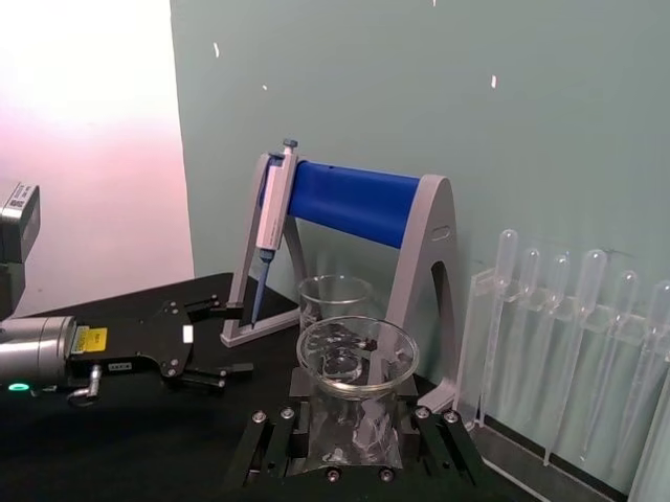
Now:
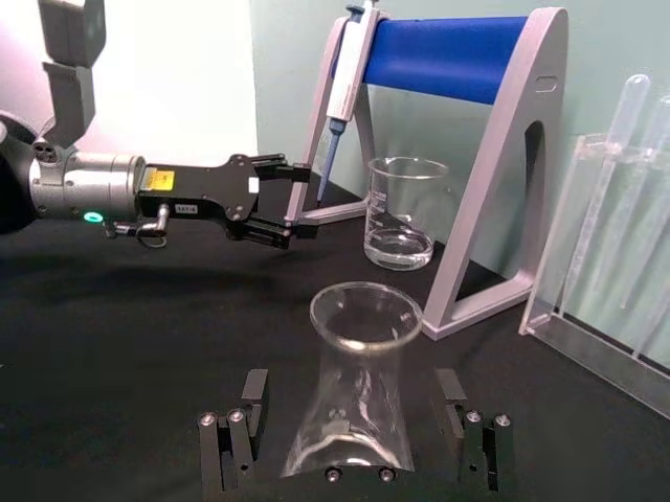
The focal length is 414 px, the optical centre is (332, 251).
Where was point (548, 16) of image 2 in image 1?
[434, 182]
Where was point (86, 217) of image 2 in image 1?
[11, 387]
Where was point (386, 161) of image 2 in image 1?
[316, 279]
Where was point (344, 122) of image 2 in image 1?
[273, 251]
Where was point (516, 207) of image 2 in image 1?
[434, 319]
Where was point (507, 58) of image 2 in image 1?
[407, 211]
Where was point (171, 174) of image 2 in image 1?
[103, 331]
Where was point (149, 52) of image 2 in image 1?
[77, 168]
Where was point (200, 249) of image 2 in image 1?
[134, 382]
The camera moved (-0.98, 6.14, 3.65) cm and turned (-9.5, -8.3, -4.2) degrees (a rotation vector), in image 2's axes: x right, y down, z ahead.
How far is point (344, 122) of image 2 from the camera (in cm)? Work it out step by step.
Match in image 1: (273, 251)
Lens distortion: small
With the camera's turn undone = (273, 251) rotated by (9.5, 8.3, 4.2) degrees = (336, 180)
Shift in y = 180 - 122 = 58 px
Pixels from centre = 180 - 251 = -71 px
Depth = (focal length * move down - pixels from centre * move ahead) / shift = (414 * 6.14 - (-71) * 3.65) / 58 = (2541.96 - (-259.15)) / 58 = 2801.11 / 58 = 48.3 cm
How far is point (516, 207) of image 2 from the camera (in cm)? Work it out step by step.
Match in image 1: (434, 319)
Lens distortion: small
With the camera's turn undone = (434, 319) rotated by (9.5, 8.3, 4.2) degrees = (495, 261)
Shift in y = 261 - 207 = 54 px
Pixels from centre = 261 - 251 = 10 px
Depth = (focal length * move down - pixels from centre * move ahead) / shift = (414 * 6.14 - 10 * 3.65) / 54 = (2541.96 - 36.5) / 54 = 2505.46 / 54 = 46.4 cm
